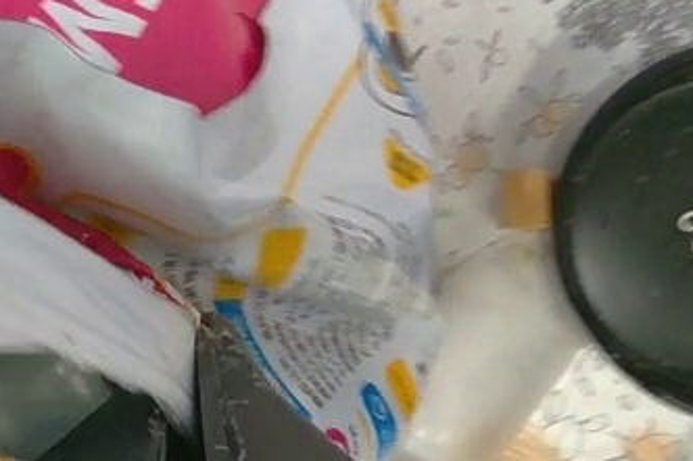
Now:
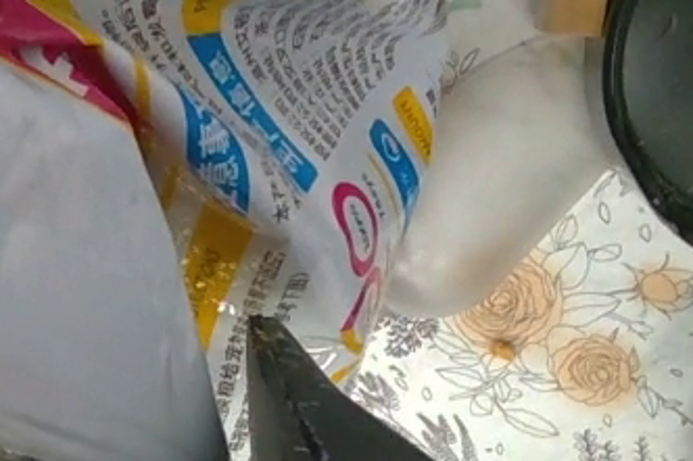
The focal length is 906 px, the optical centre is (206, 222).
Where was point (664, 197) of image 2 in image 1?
[630, 364]
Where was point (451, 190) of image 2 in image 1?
[447, 373]
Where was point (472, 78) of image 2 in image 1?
[454, 274]
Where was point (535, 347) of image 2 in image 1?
out of view
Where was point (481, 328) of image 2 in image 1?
out of view
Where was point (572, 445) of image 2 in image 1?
out of view
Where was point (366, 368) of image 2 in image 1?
out of view
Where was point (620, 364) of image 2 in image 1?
out of view
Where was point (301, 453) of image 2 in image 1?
on the gripper
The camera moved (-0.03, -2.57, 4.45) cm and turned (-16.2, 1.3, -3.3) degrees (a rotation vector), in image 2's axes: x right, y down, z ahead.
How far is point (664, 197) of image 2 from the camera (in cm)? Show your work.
Same point in image 1: (630, 364)
Lens distortion: small
With the camera's turn undone = (630, 364) rotated by (16.2, -1.3, 3.3) degrees = (601, 129)
Parallax in y = 129 - 197 = -68 px
Pixels from centre = 129 - 222 = -93 px
Depth = (focal length * move down - pixels from centre * move ahead) / parallax = (906 * (-2.57) - (-93) * 4.45) / (-68) = (-2328.42 - (-413.85)) / (-68) = -1914.57 / (-68) = 28.2 cm
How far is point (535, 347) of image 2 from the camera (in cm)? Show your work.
Same point in image 1: out of view, so can't triangulate
Depth ≈ 33.3 cm
